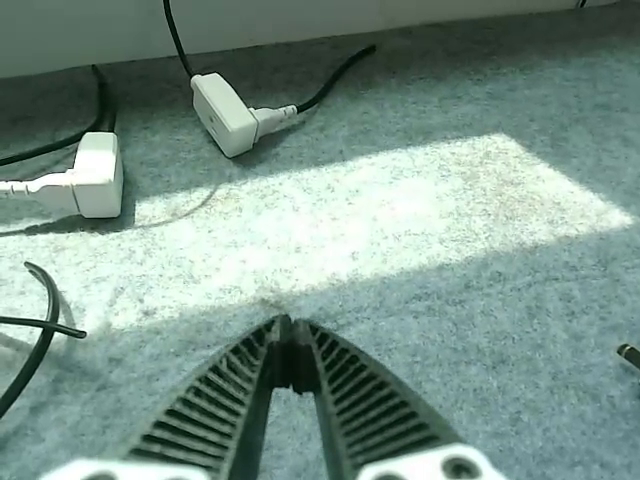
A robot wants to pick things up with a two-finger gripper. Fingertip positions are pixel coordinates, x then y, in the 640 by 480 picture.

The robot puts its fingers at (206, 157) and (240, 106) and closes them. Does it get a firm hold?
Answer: Yes

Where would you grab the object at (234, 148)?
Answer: [[168, 128], [262, 106]]

